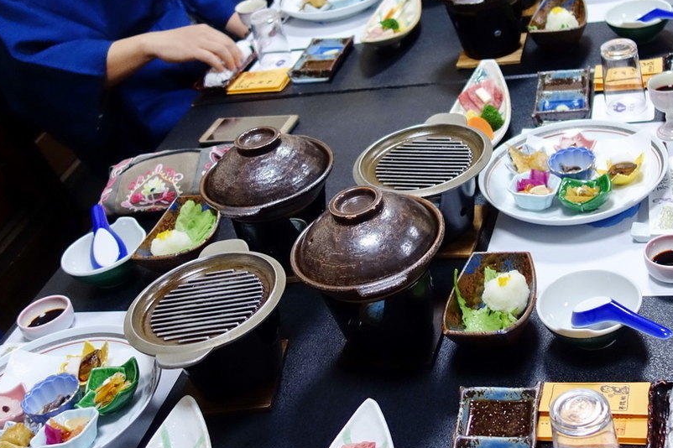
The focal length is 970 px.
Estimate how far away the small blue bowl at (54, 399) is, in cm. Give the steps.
Opposite edges: (23, 414), (78, 381)
Actual size ≈ 9.3 cm
Size in pixels = √((78 - 23)² + (414 - 381)²) = 64 px
Distance = focal length × actual size / size in pixels = 970 × 9.3 / 64 = 141.0 cm
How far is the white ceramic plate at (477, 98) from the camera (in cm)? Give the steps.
Opposite edges: (495, 60), (452, 114)
Actual size ≈ 13.8 cm
Size in pixels = √((495 - 452)² + (114 - 60)²) = 69 px
Distance = focal length × actual size / size in pixels = 970 × 13.8 / 69 = 194.0 cm
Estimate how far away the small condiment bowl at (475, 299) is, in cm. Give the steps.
Opposite edges: (446, 301), (536, 301)
Actual size ≈ 12.7 cm
Size in pixels = 536 - 446 = 90 px
Distance = focal length × actual size / size in pixels = 970 × 12.7 / 90 = 136.9 cm
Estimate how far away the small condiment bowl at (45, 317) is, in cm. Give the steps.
Opposite edges: (16, 325), (73, 307)
Actual size ≈ 9.7 cm
Size in pixels = √((73 - 16)² + (325 - 307)²) = 60 px
Distance = focal length × actual size / size in pixels = 970 × 9.7 / 60 = 156.8 cm
